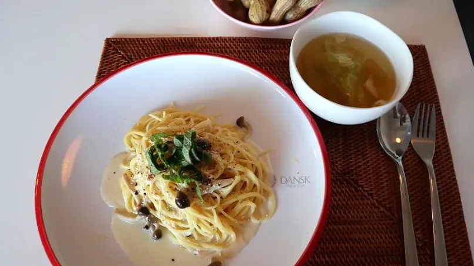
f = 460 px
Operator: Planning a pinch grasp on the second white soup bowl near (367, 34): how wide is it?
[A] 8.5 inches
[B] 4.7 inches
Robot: [B]
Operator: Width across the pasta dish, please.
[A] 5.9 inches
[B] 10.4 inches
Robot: [A]
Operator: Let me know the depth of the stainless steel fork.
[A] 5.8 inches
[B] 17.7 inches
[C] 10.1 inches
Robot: [B]
